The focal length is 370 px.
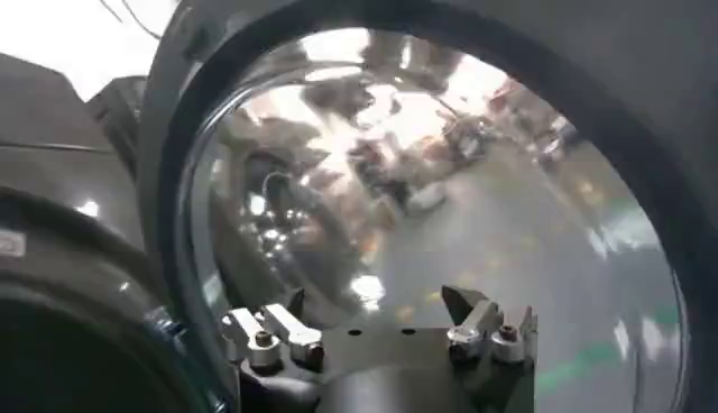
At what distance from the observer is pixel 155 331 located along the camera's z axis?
0.394 meters

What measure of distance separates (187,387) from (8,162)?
0.976 feet

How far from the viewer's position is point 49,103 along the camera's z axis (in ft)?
1.516

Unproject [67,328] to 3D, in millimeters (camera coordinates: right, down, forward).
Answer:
(-277, 111, 349)

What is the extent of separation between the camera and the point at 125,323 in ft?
1.240

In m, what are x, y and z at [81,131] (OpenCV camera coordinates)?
(-0.369, -0.105, 0.487)

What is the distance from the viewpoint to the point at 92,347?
35.9 cm

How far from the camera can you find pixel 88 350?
14.06 inches

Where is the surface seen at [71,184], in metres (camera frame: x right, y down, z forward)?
(-0.334, -0.031, 0.425)

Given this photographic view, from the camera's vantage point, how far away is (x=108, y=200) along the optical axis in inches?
18.22

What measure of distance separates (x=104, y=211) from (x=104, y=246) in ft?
0.228

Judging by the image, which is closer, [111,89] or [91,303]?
[91,303]

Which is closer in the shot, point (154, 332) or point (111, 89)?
point (154, 332)

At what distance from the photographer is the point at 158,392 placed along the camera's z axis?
391 millimetres

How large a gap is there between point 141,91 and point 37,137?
0.255 meters

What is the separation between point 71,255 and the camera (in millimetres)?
371

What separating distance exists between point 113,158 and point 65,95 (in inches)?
3.91

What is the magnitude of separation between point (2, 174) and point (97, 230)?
3.68 inches

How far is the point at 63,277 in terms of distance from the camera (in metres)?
0.357

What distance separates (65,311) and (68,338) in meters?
0.026
